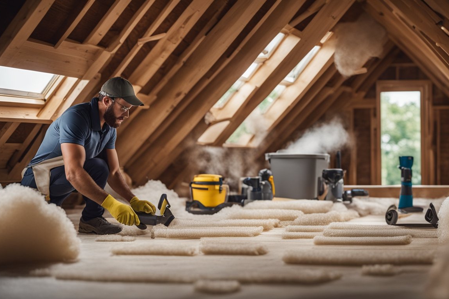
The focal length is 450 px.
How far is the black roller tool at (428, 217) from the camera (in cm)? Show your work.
Edge pixels: (385, 214), (438, 216)
Physical span parallel to the image plane ≈ 32.3 cm
Span in the image = √((438 - 385)² + (216 - 214)²) = 53 px
Depth = focal length × physical span / span in the image = 450 × 32.3 / 53 = 274.2 cm
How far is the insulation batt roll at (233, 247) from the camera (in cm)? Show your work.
Edge pixels: (199, 247), (267, 248)
Physical span parallel to the image plane ≈ 28.0 cm
Span in the image = √((267 - 199)² + (248 - 247)²) = 68 px
Depth = focal length × physical span / span in the image = 450 × 28.0 / 68 = 185.3 cm
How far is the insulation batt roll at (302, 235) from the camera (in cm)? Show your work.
Edge pixels: (281, 234), (321, 234)
Physical span parallel to the image plane ≈ 20.9 cm
Span in the image = 321 - 281 = 40 px
Depth = focal length × physical span / span in the image = 450 × 20.9 / 40 = 235.1 cm
